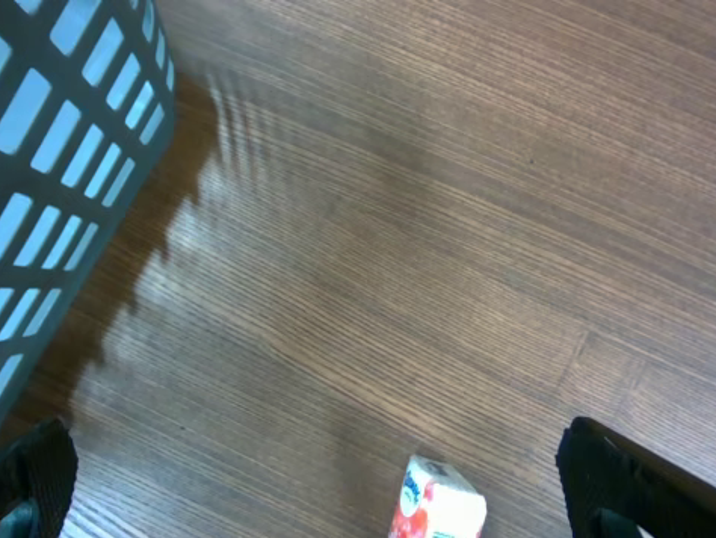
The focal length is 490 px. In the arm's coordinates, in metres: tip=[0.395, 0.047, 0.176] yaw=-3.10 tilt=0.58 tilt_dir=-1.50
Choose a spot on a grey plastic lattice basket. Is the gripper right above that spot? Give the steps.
Grey plastic lattice basket: pixel (5, 97)
Where the gripper would land: (322, 374)
Error right in the image: about -0.091 m
Error up in the image: about 0.088 m
Image right, in the arm's axes = (cos(yaw), sin(yaw)) = (cos(-3.10), sin(-3.10)) = (-0.999, -0.042)
Image up, in the arm's axes = (-sin(yaw), cos(yaw)) = (0.042, -0.999)
Move = error right * image right + error up * image up = -0.091 * (-0.999, -0.042) + 0.088 * (0.042, -0.999) = (0.095, -0.084) m
Goal = tip + move = (0.395, 0.047) + (0.095, -0.084) = (0.490, -0.037) m
Distance to move = sqrt(0.095^2 + (-0.084)^2) = 0.127 m
Lined up (within 0.02 m)? 0.127 >= 0.02, so no
